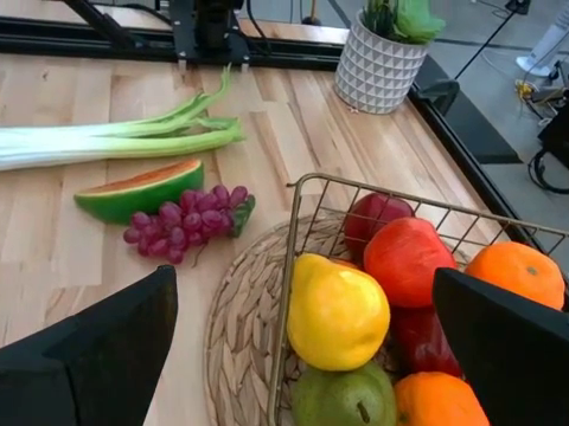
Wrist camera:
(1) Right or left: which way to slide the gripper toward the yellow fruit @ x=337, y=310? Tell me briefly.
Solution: Right!
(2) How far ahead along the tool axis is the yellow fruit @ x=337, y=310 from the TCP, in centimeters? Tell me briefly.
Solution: About 12.0 cm, forward only.
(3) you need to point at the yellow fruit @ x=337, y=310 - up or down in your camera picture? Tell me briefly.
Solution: Needs to go down.
